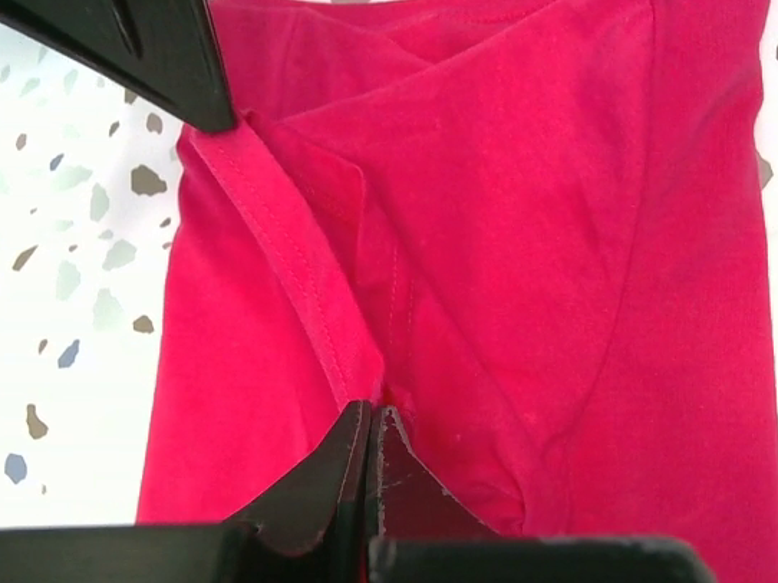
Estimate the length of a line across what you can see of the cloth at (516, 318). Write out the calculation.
Actual size ≈ 23.3 cm
Edges: (165, 318), (768, 318)
Size in the image = 768 - 165 = 603 px
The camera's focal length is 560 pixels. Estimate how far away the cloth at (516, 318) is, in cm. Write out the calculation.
Distance = focal length * actual size / size in the image = 560 * 23.3 / 603 = 21.6 cm
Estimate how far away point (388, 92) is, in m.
0.230
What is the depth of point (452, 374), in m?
0.195
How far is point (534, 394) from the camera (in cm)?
19.1
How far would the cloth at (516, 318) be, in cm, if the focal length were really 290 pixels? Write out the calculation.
Distance = focal length * actual size / size in the image = 290 * 23.3 / 603 = 11.2 cm
